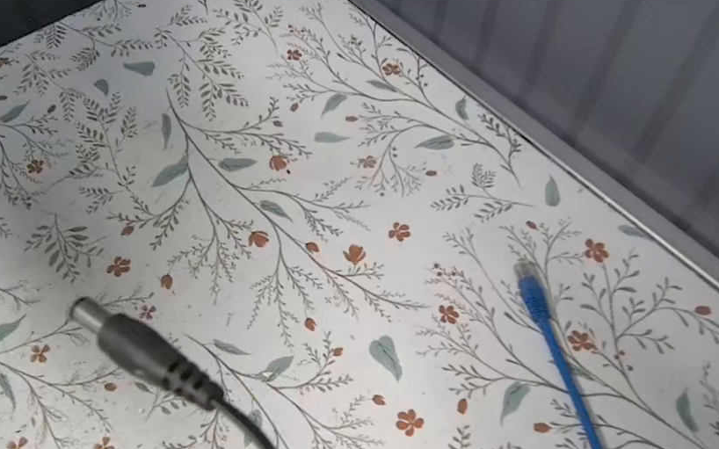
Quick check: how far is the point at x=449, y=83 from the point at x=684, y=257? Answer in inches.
9
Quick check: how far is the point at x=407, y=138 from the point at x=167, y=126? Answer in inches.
8
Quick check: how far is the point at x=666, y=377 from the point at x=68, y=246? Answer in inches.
17
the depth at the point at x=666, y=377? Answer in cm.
40
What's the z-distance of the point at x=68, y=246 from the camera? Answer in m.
0.44
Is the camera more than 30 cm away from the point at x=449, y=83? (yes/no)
Yes
